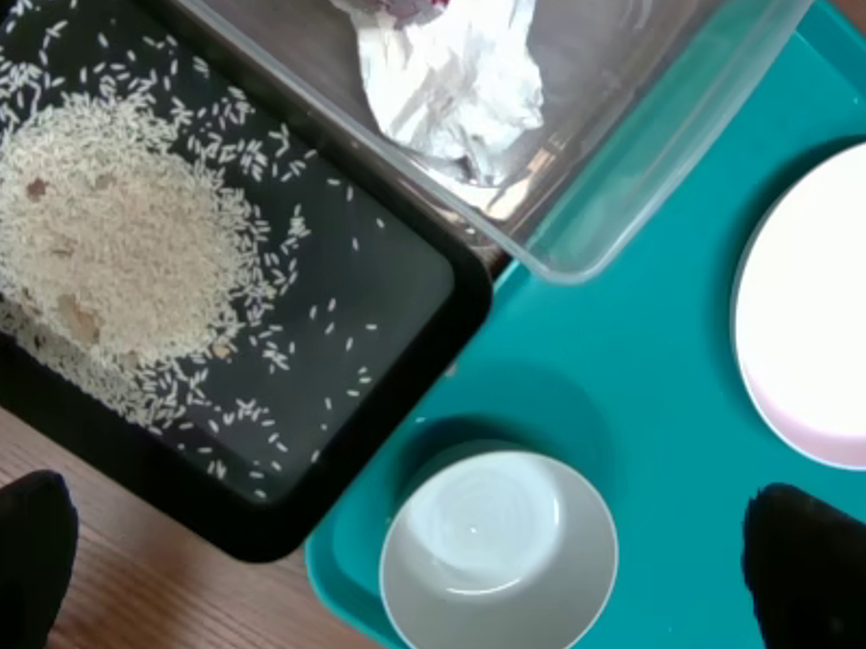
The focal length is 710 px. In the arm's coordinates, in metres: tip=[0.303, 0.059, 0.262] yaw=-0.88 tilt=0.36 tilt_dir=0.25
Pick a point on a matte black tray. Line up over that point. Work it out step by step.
Matte black tray: pixel (371, 275)
Spot straight below the gripper: (327, 262)
Error right in the image ≈ 0.022 m
Error up in the image ≈ -0.008 m
Image right, in the arm's axes = (cos(yaw), sin(yaw)) = (cos(-0.88), sin(-0.88)) = (0.637, -0.771)
Image up, in the arm's axes = (-sin(yaw), cos(yaw)) = (0.771, 0.637)
Move = error right * image right + error up * image up = 0.022 * (0.637, -0.771) + (-0.008) * (0.771, 0.637) = (0.008, -0.022) m
New position = tip + move = (0.303, 0.059) + (0.008, -0.022) = (0.311, 0.037) m
Distance to move = sqrt(0.008^2 + (-0.022)^2) = 0.023 m
Already lined up (within 0.02 m)? 0.023 >= 0.02, so no
